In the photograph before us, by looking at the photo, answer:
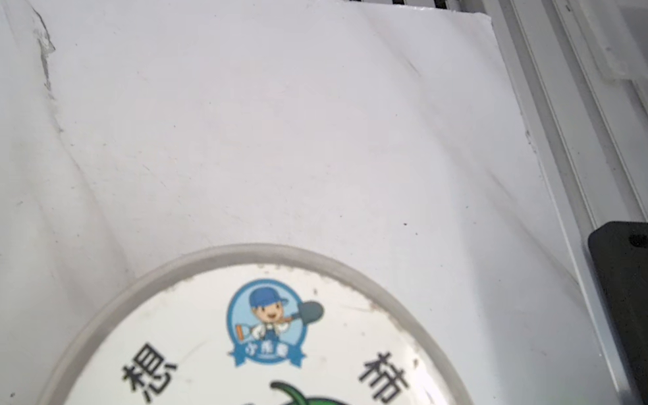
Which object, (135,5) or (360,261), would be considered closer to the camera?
(360,261)

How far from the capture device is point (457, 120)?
9.57 inches

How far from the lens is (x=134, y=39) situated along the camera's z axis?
213mm

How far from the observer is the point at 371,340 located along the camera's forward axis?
0.252ft

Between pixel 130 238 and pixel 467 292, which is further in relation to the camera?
pixel 467 292

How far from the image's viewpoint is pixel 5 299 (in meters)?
0.139

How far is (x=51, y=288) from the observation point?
146 mm

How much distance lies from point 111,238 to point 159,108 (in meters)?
0.064

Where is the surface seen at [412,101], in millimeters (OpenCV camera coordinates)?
(42, -47, 242)

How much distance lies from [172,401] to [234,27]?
20.6 centimetres

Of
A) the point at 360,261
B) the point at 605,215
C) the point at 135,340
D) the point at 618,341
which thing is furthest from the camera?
the point at 605,215

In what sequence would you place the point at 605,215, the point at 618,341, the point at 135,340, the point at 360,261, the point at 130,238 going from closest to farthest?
the point at 135,340 → the point at 130,238 → the point at 360,261 → the point at 618,341 → the point at 605,215

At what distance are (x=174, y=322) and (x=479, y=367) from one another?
0.472ft

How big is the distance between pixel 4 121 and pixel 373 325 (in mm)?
181

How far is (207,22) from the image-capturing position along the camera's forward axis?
232 mm

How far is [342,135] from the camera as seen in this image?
21.9cm

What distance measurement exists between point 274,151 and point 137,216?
2.67 inches

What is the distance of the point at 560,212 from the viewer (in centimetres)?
23.5

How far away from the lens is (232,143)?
7.86 inches

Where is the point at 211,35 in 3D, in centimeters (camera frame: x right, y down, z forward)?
(-5.9, -8.0, 22.8)

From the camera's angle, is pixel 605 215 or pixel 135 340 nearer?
pixel 135 340

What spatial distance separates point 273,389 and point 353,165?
0.495ft

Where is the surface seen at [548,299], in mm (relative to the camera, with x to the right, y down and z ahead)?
(91, 39, 205)
